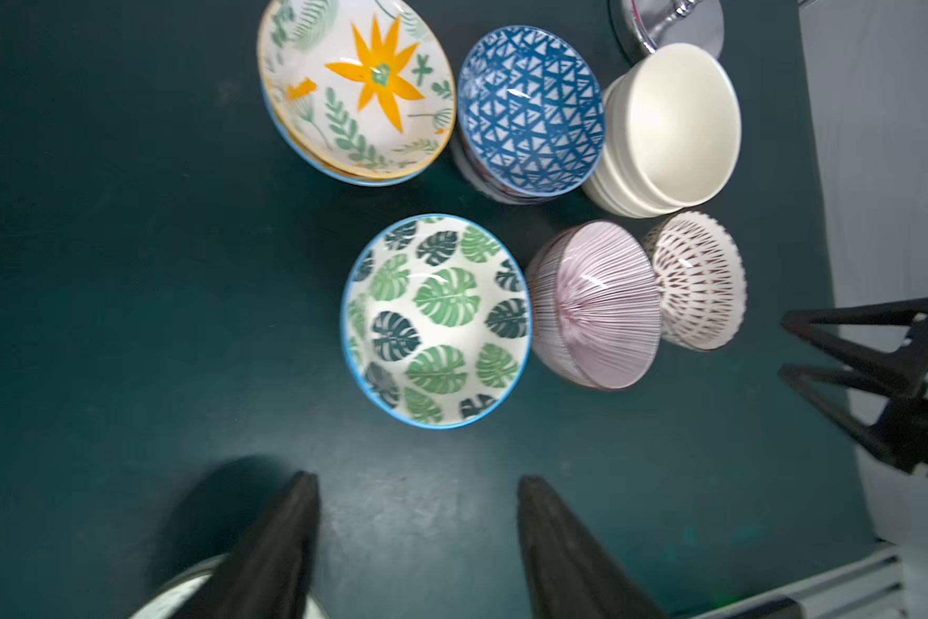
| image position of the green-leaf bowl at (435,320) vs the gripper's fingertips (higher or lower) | higher |
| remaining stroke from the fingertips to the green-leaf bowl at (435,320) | 16.4 cm |
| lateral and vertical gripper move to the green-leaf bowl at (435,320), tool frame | right by 1.2 cm and down by 4.7 cm |
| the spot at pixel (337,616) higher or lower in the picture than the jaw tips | lower |
